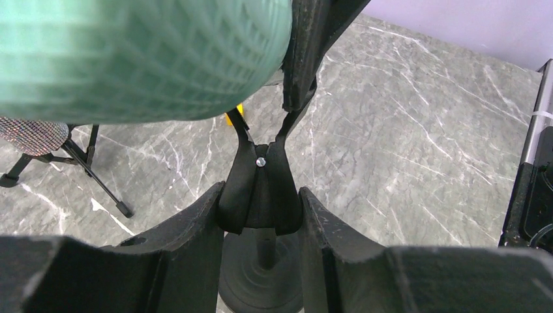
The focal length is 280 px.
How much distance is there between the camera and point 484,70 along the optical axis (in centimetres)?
49.2

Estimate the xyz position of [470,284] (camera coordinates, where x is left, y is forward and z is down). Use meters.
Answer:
(-0.022, 0.031, 0.014)

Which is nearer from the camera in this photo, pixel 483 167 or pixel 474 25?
pixel 483 167

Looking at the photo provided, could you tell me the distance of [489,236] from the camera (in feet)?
1.058

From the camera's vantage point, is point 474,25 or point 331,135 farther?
point 474,25

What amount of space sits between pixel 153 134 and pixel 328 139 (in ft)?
0.838

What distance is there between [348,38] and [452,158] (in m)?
0.303

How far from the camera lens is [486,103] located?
44.6cm

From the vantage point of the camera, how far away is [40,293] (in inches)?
1.19

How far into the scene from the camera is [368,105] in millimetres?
442

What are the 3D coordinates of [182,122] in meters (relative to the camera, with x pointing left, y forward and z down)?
(0.141, 0.423, -0.053)

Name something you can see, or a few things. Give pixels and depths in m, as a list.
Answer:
- black stand clip (259, 170): 0.120 m

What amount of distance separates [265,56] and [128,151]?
0.379 m

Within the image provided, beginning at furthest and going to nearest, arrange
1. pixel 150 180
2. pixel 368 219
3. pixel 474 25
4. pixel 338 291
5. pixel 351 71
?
pixel 474 25 → pixel 351 71 → pixel 150 180 → pixel 368 219 → pixel 338 291

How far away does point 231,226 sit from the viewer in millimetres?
113

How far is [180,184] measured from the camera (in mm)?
364

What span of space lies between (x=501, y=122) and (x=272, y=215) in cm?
46.5

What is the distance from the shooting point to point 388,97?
452 mm
